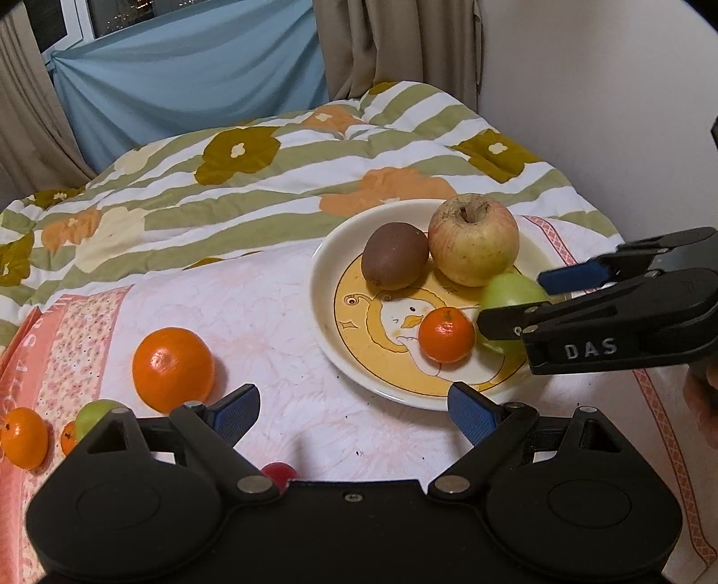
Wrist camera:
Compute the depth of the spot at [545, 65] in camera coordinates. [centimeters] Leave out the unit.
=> 71.4
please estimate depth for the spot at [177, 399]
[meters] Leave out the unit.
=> 0.196
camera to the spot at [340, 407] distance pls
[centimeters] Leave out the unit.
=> 21.6
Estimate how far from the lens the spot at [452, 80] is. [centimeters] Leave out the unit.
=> 112.8
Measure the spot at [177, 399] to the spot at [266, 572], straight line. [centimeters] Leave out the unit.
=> 18.9
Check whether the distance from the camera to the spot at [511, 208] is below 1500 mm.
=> yep
